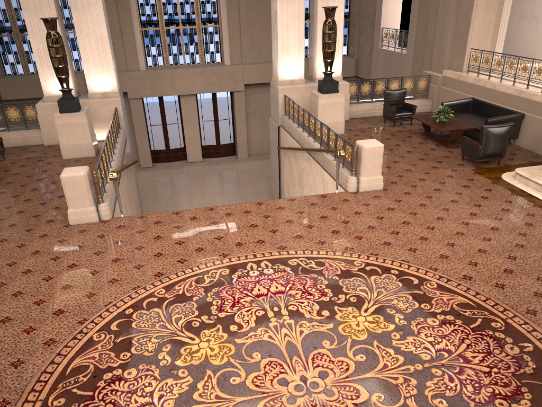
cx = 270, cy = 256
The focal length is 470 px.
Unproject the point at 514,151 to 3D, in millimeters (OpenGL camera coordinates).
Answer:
(5223, 2264, -9992)

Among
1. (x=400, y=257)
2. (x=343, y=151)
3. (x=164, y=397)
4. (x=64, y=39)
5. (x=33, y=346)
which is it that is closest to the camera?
(x=164, y=397)

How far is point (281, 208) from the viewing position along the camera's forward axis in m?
7.71

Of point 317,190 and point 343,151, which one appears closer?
point 343,151

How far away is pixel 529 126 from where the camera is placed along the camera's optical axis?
32.6 feet

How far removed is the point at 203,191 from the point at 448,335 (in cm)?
1289

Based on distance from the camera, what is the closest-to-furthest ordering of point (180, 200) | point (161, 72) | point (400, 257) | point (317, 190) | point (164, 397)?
point (164, 397) → point (400, 257) → point (317, 190) → point (180, 200) → point (161, 72)

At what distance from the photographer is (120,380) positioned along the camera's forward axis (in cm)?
438

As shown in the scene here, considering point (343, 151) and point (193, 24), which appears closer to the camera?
point (343, 151)

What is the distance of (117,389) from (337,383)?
202cm

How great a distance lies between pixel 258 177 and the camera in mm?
17647

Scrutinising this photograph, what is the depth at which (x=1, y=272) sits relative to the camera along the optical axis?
6161 millimetres

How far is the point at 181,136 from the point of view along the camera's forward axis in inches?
755

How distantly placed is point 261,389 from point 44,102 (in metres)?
10.2

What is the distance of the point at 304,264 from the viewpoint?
6.13 metres

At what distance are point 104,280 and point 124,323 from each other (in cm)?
103

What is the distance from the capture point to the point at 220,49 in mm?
18315

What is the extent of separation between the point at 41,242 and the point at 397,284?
16.7ft

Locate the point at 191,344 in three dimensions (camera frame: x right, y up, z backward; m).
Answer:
(-0.82, -0.90, -4.80)

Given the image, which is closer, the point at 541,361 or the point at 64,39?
the point at 541,361

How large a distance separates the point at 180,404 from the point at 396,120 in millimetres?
9952

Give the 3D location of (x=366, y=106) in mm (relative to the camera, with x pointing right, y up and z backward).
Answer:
(2633, 4176, -12925)

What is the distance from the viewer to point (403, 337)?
15.7ft
